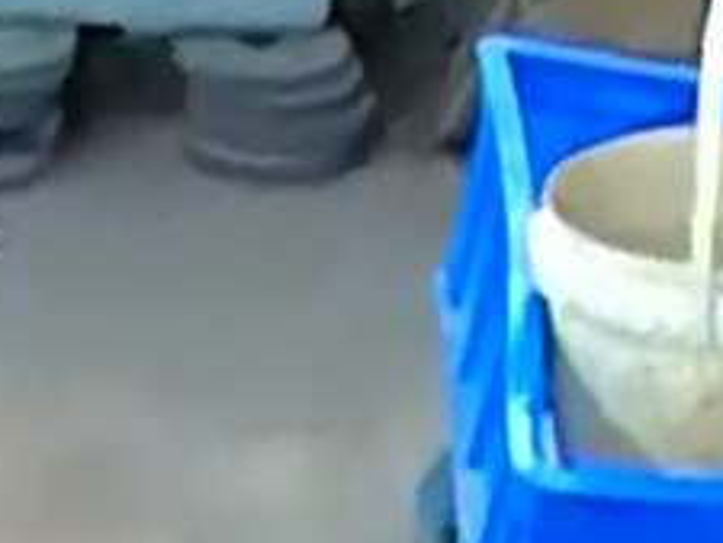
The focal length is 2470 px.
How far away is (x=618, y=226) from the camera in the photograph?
0.957 meters

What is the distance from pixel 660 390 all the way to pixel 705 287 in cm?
5.0

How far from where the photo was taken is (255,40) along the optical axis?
285.8cm

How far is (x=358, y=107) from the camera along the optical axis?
2889 millimetres

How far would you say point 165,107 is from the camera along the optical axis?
2.861m

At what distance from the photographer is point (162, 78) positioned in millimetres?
2855

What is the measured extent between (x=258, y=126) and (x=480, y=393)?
1.731 m

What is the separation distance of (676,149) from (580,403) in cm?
10.6

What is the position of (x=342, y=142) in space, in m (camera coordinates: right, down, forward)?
(-0.023, -0.152, 2.921)

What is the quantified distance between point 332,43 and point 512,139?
1.636 m

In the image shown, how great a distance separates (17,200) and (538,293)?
5.586 feet

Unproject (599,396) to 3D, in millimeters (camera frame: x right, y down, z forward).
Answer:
(92, 48, 950)

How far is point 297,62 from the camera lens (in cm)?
285.1

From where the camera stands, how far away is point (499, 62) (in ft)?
3.999

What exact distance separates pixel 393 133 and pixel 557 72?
1.728 m

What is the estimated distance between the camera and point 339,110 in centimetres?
289.0

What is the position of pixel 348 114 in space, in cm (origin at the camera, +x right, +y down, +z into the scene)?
(-1.5, -18.5, 289.5)

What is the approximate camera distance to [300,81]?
112.52 inches
